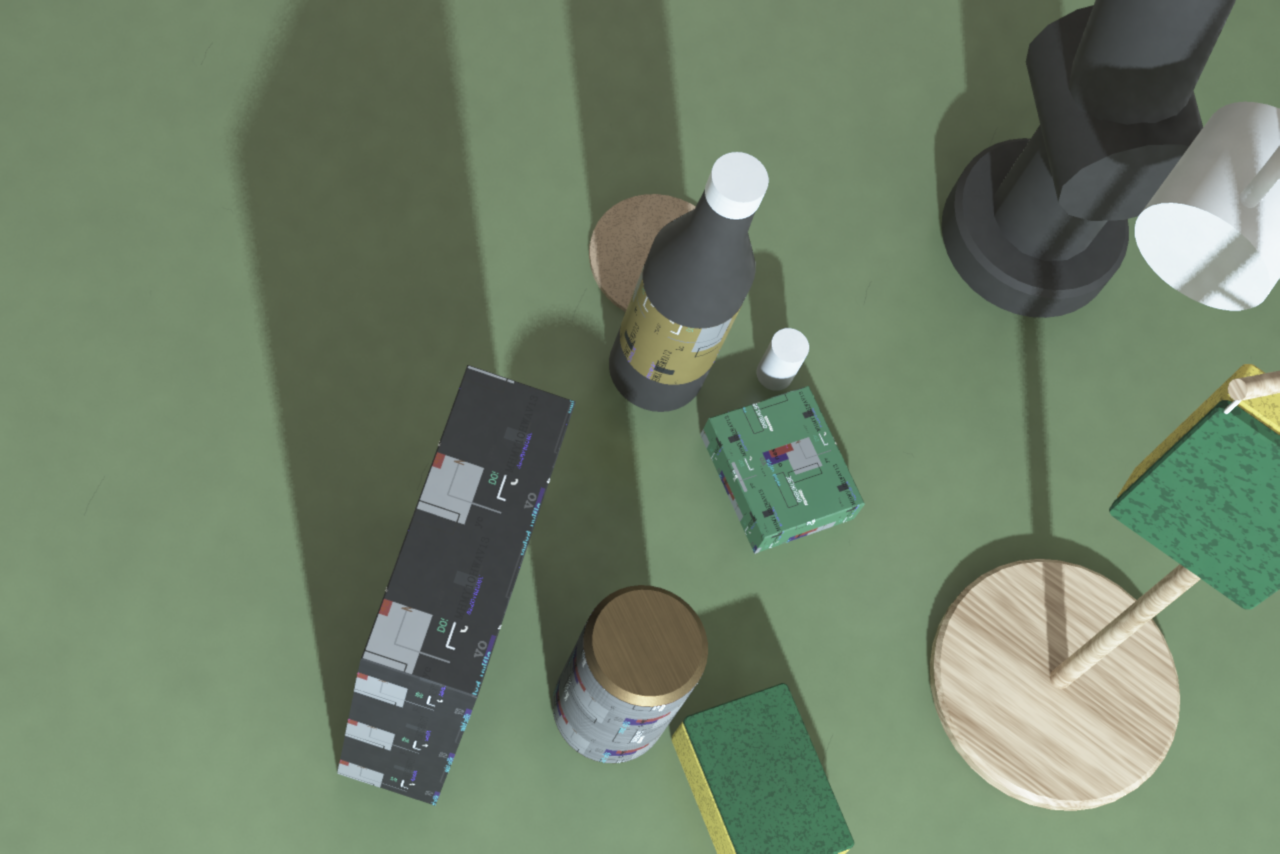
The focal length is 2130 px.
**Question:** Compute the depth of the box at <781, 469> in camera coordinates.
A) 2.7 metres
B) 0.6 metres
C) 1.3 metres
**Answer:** C)

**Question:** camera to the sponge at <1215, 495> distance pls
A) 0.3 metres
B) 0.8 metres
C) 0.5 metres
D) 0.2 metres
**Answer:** B)

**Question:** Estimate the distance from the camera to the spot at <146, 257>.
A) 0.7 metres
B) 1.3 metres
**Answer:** B)

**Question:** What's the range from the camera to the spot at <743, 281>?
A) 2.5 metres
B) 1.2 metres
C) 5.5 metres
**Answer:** B)

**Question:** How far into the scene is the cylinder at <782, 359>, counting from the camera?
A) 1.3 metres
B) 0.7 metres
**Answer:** A)

